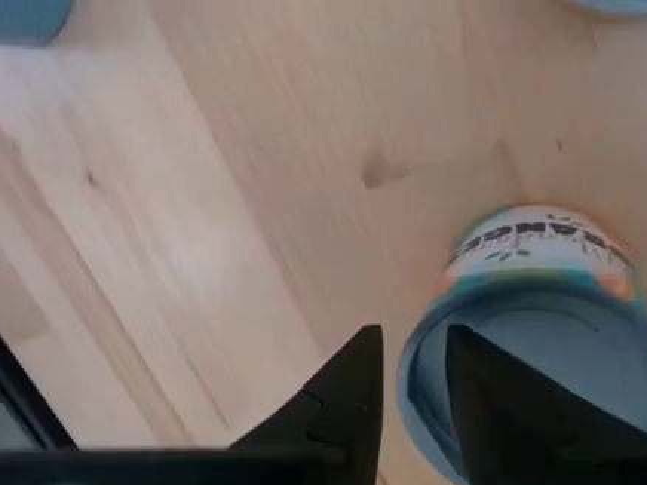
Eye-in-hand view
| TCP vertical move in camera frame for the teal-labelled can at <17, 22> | up |
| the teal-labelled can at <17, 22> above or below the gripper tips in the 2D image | above |
